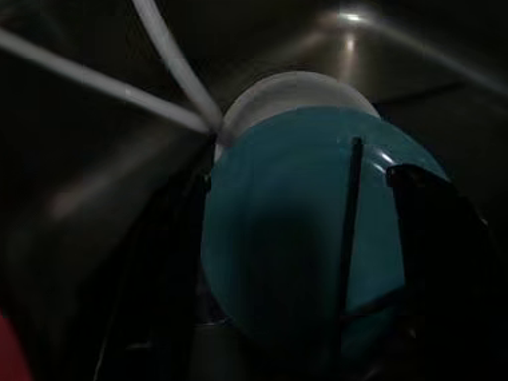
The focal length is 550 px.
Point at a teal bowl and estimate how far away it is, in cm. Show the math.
Position in the image: (300, 237)
Endpoints: (226, 313), (397, 129)
Size in the image = √((397 - 226)² + (313 - 129)²) = 251 px
Actual size ≈ 19.2 cm
Distance from the camera = focal length × actual size / size in the image = 550 × 19.2 / 251 = 42.1 cm
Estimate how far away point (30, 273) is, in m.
0.43
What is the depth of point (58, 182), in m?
0.45
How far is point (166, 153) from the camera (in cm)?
50.5
